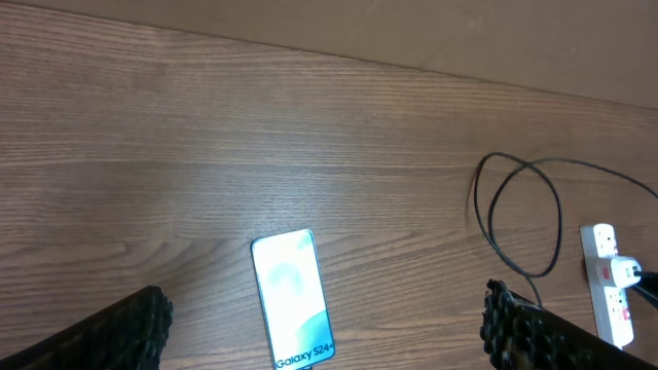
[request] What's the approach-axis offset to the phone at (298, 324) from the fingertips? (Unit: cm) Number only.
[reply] 21.2
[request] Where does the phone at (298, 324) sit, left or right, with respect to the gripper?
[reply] left
